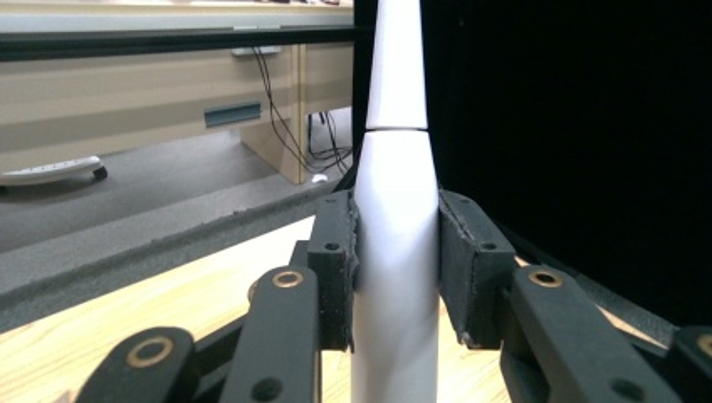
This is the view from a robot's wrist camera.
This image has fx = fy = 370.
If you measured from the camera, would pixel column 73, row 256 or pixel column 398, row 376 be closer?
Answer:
pixel column 398, row 376
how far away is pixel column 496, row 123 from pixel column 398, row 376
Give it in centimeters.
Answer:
64.6 cm
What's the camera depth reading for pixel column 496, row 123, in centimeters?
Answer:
66.3 cm
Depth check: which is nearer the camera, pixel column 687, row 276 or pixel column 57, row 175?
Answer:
pixel column 687, row 276
